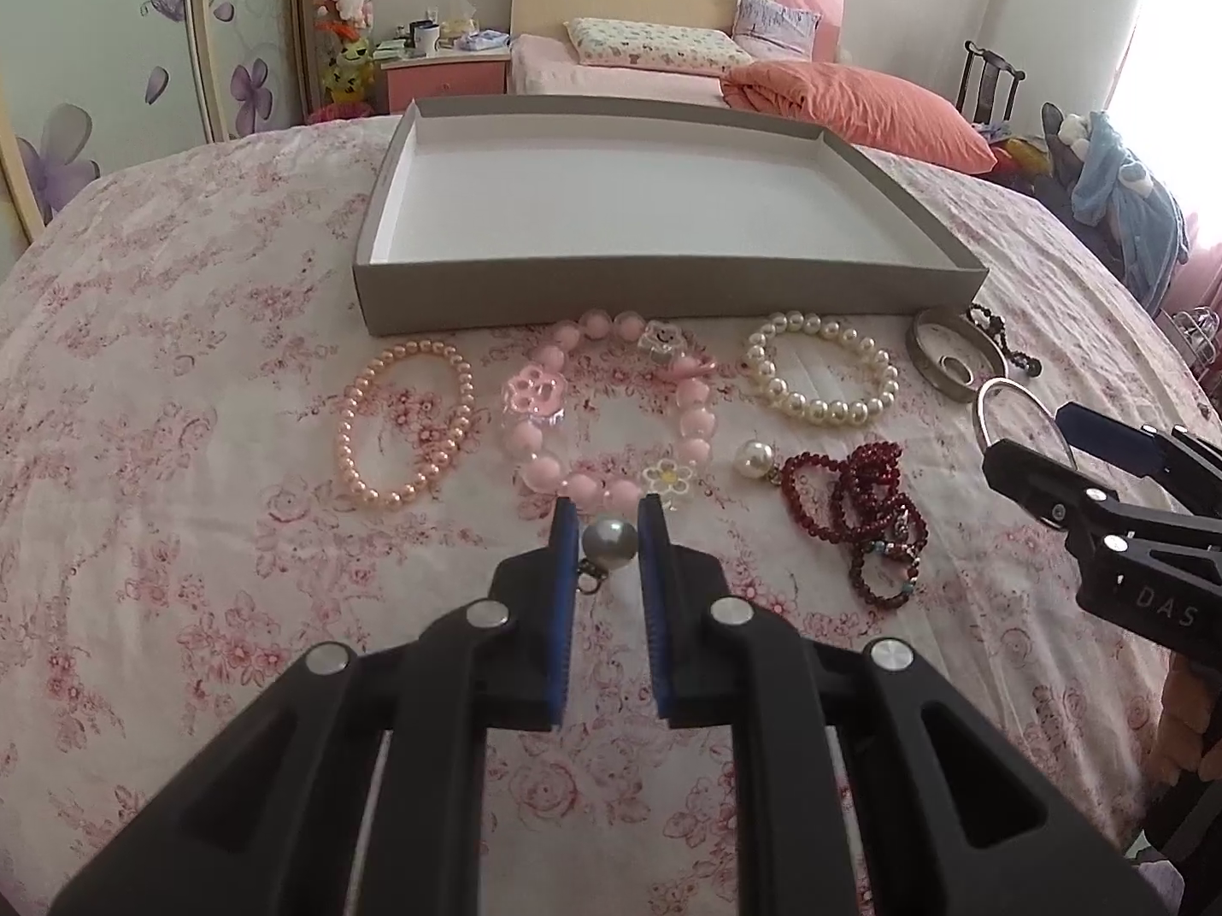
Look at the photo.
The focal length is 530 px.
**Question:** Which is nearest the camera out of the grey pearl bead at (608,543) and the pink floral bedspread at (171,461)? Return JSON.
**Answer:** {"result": "grey pearl bead"}

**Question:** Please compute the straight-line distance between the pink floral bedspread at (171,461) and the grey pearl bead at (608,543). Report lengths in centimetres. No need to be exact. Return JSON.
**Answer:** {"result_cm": 16}

